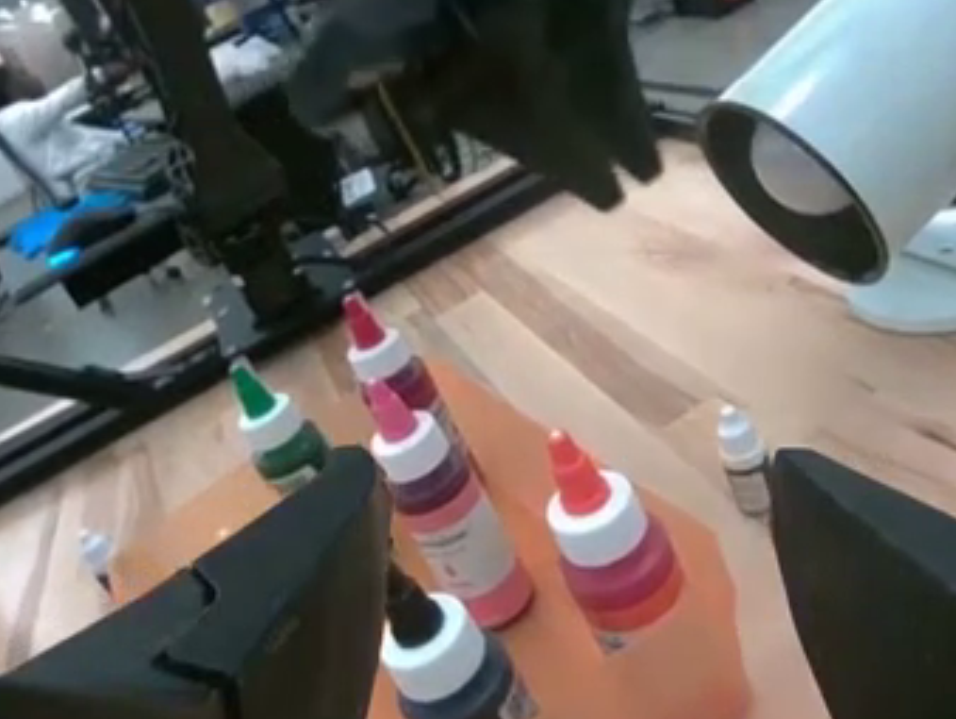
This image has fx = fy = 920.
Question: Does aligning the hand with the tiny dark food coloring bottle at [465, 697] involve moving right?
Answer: no

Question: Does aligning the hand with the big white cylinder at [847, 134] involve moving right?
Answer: yes

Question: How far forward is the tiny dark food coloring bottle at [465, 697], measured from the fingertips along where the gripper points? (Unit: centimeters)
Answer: 10.2 centimeters

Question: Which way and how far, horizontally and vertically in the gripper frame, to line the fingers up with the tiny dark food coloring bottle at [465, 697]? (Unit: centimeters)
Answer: left 1.9 centimeters, down 12.6 centimeters

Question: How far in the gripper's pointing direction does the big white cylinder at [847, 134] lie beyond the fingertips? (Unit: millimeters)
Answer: 266 millimeters

